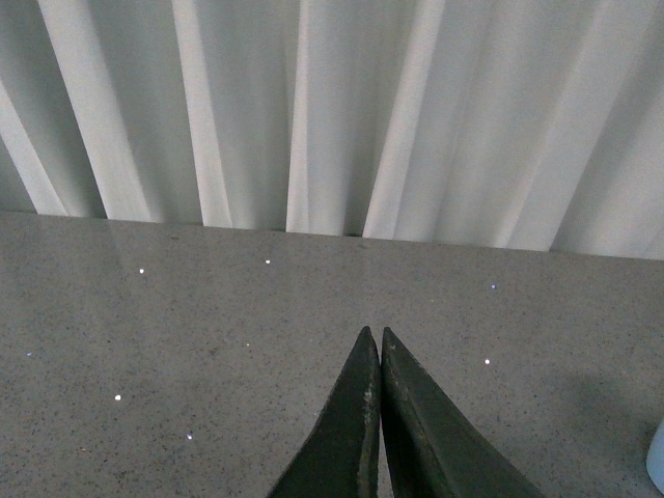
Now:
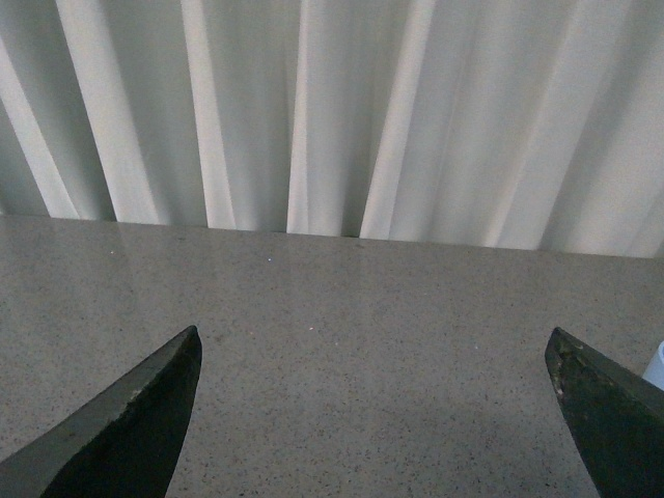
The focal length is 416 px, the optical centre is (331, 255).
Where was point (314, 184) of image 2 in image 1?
[315, 182]
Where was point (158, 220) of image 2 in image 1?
[150, 217]
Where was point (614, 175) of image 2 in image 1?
[635, 174]
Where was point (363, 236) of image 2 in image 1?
[366, 235]
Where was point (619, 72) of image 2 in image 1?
[647, 62]
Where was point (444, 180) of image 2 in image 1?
[453, 177]
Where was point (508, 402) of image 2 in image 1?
[522, 424]
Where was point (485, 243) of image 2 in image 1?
[494, 244]
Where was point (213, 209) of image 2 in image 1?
[208, 205]
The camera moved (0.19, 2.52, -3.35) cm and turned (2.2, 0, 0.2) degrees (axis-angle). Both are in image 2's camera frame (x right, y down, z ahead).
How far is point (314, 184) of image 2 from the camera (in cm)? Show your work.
Same point in image 1: (315, 182)
Lens distortion: small
Without the rotation = (315, 182) rotated by (-2.2, 0, -0.2) degrees = (315, 198)
Disparity in y = 198 - 184 = 14 px
Pixels from centre = 198 - 255 = -57 px
Depth = (focal length × move down - pixels from centre × move ahead) / disparity = (416 × 2.52 - (-57) × (-3.35)) / 14 = (1048.32 - 190.95) / 14 = 857.37 / 14 = 61.2 cm
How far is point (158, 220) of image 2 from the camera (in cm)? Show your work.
Same point in image 1: (150, 217)
Lens distortion: small
Without the rotation = (150, 217) rotated by (-2.2, 0, -0.2) degrees = (150, 234)
Disparity in y = 234 - 220 = 14 px
Pixels from centre = 234 - 255 = -21 px
Depth = (focal length × move down - pixels from centre × move ahead) / disparity = (416 × 2.52 - (-21) × (-3.35)) / 14 = (1048.32 - 70.35) / 14 = 977.97 / 14 = 69.9 cm
